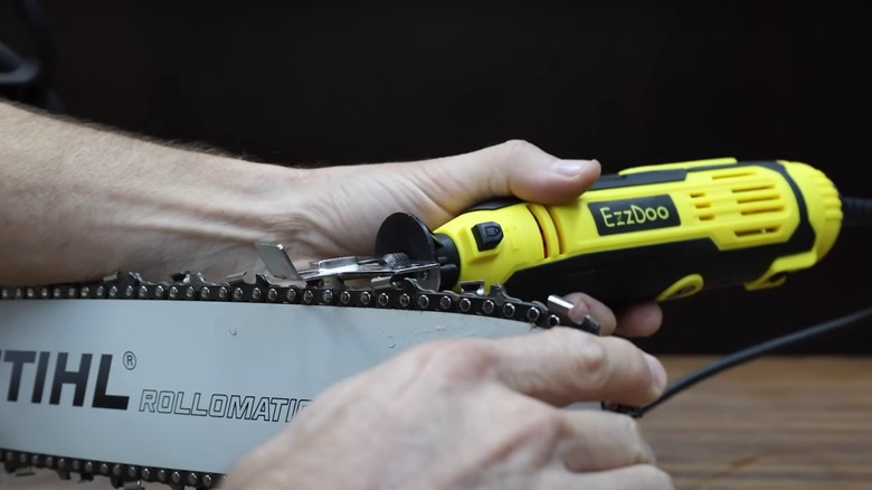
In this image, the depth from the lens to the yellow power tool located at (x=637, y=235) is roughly 601 millimetres.
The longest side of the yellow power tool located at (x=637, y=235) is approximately 200 millimetres.
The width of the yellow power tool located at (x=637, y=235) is 57 millimetres.
